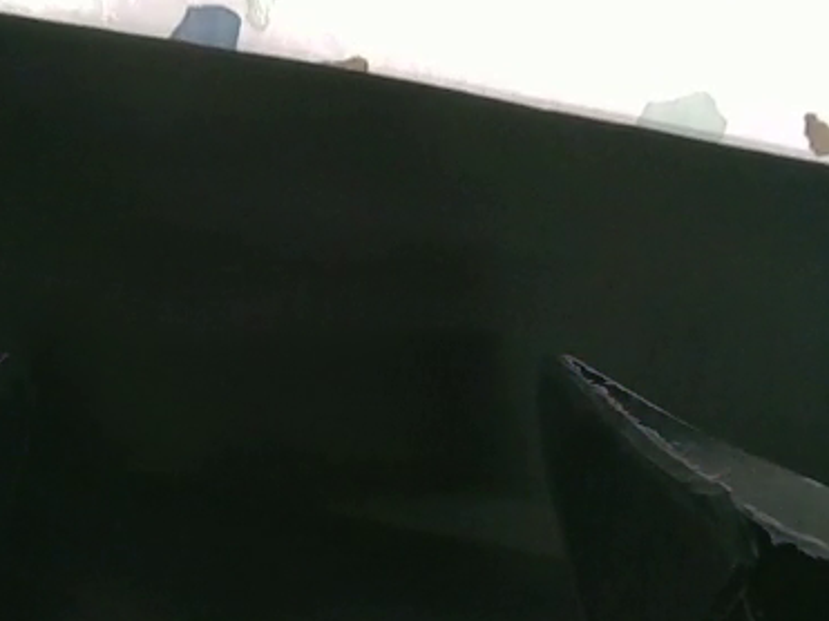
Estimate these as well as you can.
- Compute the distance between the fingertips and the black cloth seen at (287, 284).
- 18 millimetres
